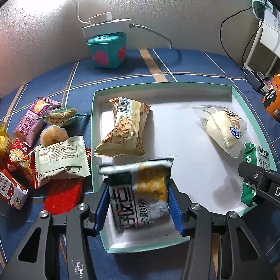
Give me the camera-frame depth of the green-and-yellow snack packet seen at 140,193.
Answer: 9.8 cm
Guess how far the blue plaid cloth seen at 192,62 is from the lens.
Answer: 32.0 cm
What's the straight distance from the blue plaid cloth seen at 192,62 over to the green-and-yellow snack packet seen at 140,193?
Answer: 38.3 cm
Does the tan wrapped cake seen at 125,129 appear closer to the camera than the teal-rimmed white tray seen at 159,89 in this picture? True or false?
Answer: true
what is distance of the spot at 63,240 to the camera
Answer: 11.9 cm
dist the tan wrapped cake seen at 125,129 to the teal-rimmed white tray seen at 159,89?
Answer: 11.8 cm
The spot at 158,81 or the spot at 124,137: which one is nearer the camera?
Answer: the spot at 124,137
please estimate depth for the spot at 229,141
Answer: 13.6 cm
